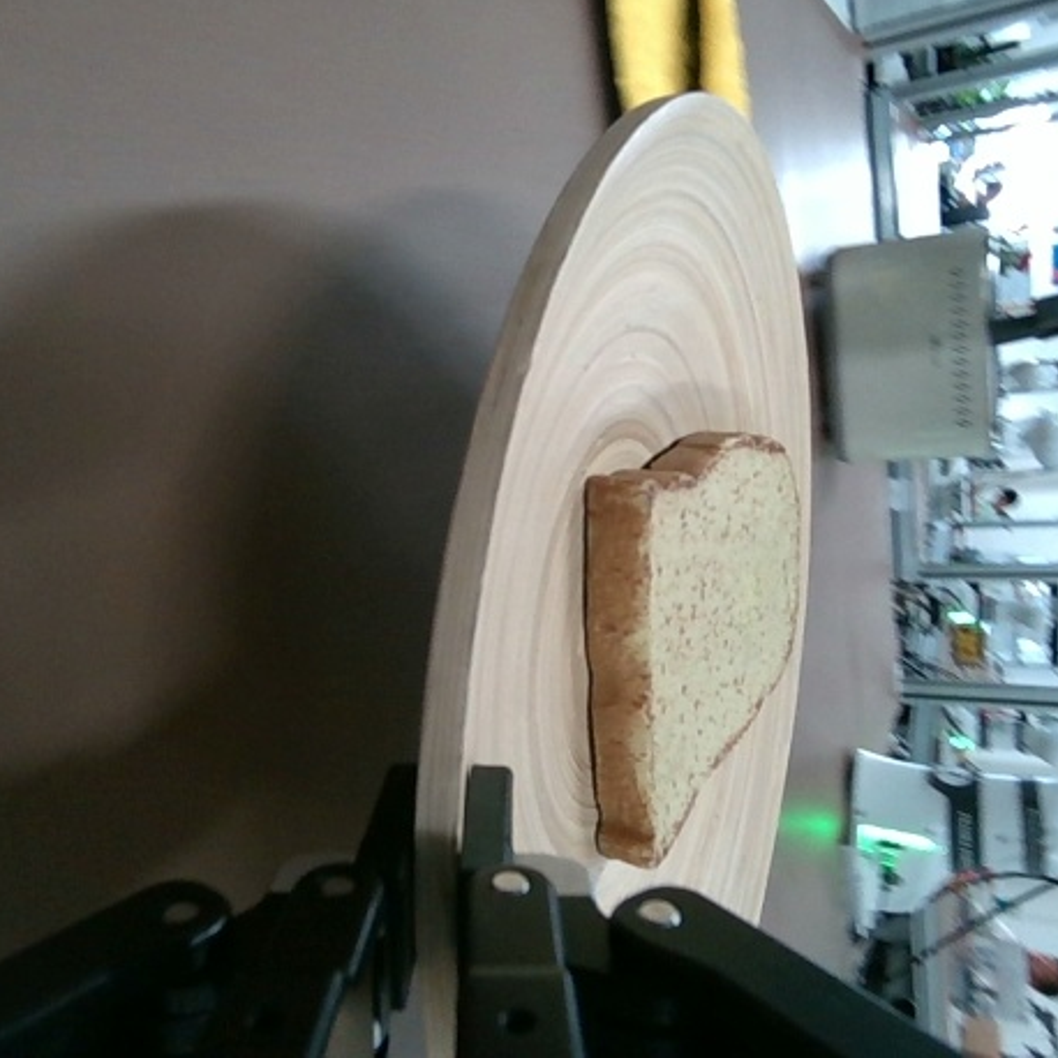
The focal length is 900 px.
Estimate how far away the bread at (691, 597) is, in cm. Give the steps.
Real size: about 10.8 cm
Edges: (691, 435), (691, 809)
Size in pixels = 809 - 435 = 374 px
Distance from the camera = focal length * real size / size in pixels = 900 * 10.8 / 374 = 26.0 cm
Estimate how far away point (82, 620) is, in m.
0.182
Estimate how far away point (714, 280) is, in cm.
26.5
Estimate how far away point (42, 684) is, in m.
0.175
